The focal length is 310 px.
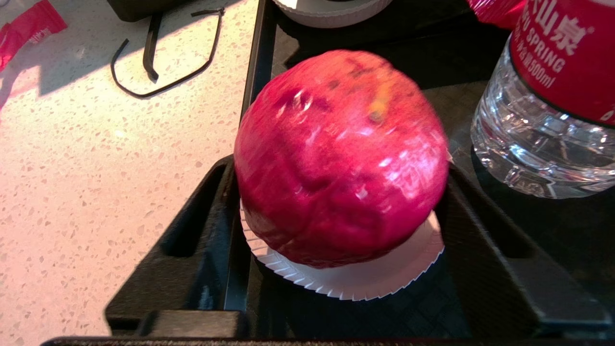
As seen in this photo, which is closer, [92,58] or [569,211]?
[569,211]

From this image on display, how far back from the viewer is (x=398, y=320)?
0.154 metres

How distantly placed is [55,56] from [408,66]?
32.2cm

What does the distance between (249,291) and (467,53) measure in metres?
0.207

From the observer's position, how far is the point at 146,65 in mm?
268

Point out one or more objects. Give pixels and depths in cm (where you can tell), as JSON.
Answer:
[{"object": "water bottle", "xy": [552, 120]}, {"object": "speckled counter", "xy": [96, 144]}, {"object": "white paper plate", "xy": [365, 281]}, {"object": "glossy red round fruit", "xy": [341, 158]}, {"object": "black tray", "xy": [307, 43], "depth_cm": 24.6}]

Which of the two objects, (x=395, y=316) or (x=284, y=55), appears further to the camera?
(x=284, y=55)

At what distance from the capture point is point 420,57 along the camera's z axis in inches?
8.51

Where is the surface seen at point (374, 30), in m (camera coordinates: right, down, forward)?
(0.051, -0.107, 0.234)

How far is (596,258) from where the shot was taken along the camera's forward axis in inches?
5.76

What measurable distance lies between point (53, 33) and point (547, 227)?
0.437 metres

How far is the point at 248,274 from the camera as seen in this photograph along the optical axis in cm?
17.6

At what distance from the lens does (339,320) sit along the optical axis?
6.22 inches

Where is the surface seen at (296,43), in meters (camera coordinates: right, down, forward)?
(-0.008, -0.103, 0.249)

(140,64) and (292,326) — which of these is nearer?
(292,326)

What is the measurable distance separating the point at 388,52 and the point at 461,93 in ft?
0.193

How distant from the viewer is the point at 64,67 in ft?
0.946

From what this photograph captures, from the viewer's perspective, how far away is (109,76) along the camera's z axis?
0.904 feet
